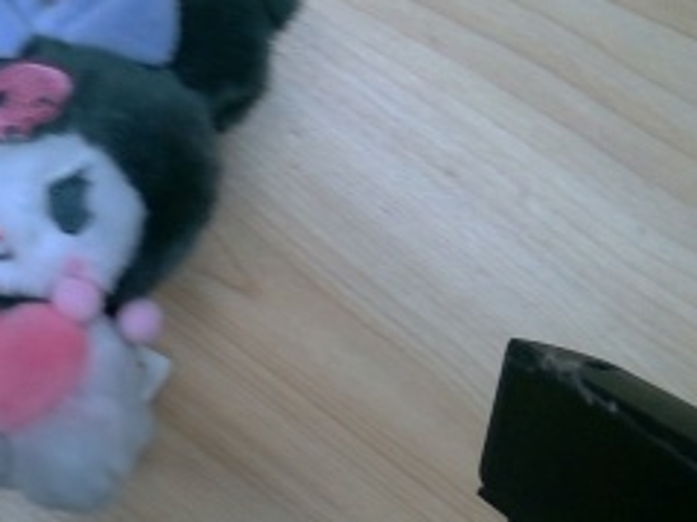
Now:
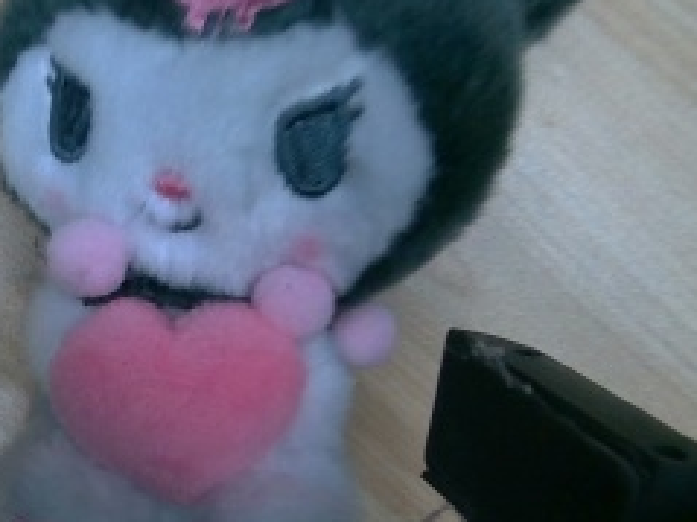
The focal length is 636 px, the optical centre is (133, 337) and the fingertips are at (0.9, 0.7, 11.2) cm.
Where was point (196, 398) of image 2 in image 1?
[10, 361]
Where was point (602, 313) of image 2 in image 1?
[352, 305]
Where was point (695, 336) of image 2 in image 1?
[422, 321]
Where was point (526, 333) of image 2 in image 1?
[296, 320]
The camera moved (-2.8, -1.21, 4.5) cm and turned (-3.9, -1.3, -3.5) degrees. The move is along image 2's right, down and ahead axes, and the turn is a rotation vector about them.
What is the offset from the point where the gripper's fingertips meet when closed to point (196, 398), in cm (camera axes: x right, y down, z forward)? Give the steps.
Same point in image 1: (10, 361)
Lens distortion: small
Corrected for the turn = (10, 361) rotated by (3.9, 1.3, 3.5) degrees = (25, 311)
Shift in x = 25 - 196 = -171 px
Pixels from centre = 25 - 133 = -108 px
Depth = (focal length * move right - pixels from centre * move ahead) / shift = (636 * (-2.8) - (-108) * 4.5) / (-171) = (-1780.8 - (-486)) / (-171) = -1294.8 / (-171) = 7.6 cm
Right of the camera = (x - centre x) * depth / focal length = (196 - 133) * 7.6 / 636 = 0.8 cm
Down from the camera = (y - centre y) * depth / focal length = (398 - 337) * 7.6 / 636 = 0.7 cm
From the fingertips = (right, down, depth) - fingertips = (0.8, 0.7, 7.6) - (0.9, 0.7, 11.2) = (-0.1, 0.0, -3.6) cm
Between the fingers? maybe
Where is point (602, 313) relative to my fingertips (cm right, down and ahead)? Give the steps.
Same point in image 1: (352, 305)
Lens distortion: small
Corrected for the turn = (352, 305) rotated by (3.9, 1.3, 3.5) degrees = (372, 275)
Shift in x = 372 - 602 = -230 px
Pixels from centre = 372 - 133 = 239 px
Depth = (focal length * move right - pixels from centre * move ahead) / shift = (636 * (-2.8) - 239 * 4.5) / (-230) = (-1780.8 - 1075.5) / (-230) = -2856.3 / (-230) = 12.4 cm
Right of the camera = (x - centre x) * depth / focal length = (602 - 133) * 12.4 / 636 = 9.1 cm
Down from the camera = (y - centre y) * depth / focal length = (313 - 337) * 12.4 / 636 = -0.5 cm
From the fingertips = (right, down, depth) - fingertips = (9.1, -0.5, 12.4) - (0.9, 0.7, 11.2) = (8.2, -1.2, 1.2) cm
Between the fingers? no
